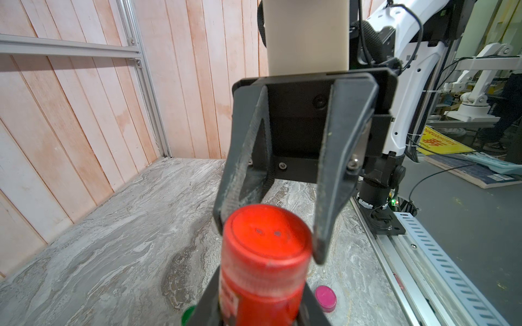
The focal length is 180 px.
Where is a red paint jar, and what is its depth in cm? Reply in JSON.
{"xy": [267, 237], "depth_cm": 6.2}
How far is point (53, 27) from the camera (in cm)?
42.3
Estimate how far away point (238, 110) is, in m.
0.098
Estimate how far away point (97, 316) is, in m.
0.287
